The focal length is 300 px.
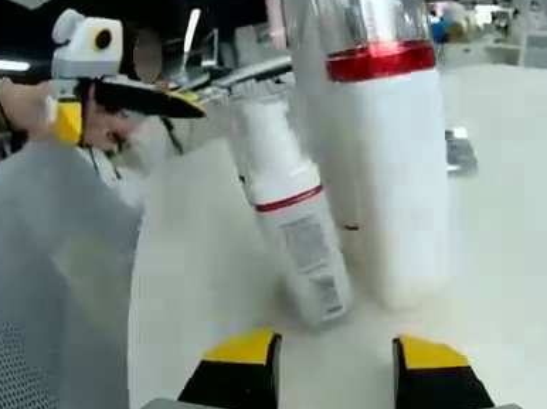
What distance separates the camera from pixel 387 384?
4.40 inches

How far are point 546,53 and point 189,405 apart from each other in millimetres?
1918

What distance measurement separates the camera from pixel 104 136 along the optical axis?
32.0 cm

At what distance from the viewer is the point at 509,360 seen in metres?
0.092

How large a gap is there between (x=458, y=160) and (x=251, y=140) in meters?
0.245

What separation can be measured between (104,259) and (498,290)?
0.357 meters

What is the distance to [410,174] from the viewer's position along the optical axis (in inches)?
4.10

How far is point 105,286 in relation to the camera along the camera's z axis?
0.872ft

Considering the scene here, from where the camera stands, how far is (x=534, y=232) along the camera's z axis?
0.476 feet

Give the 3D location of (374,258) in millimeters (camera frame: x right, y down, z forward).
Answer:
(48, 26, 135)

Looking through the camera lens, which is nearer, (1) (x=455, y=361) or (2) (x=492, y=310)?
(1) (x=455, y=361)

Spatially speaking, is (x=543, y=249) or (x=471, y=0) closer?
(x=543, y=249)

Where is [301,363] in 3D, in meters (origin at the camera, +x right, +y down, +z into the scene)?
(0.011, 0.082, 0.139)

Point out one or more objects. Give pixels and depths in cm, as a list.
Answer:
- white plastic red-banded bottle (386, 130): 9.8 cm

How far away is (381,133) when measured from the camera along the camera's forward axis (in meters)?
0.099

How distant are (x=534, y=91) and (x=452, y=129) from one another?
0.351m

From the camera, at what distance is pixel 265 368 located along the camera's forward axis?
83mm

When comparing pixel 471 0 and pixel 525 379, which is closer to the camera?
pixel 525 379
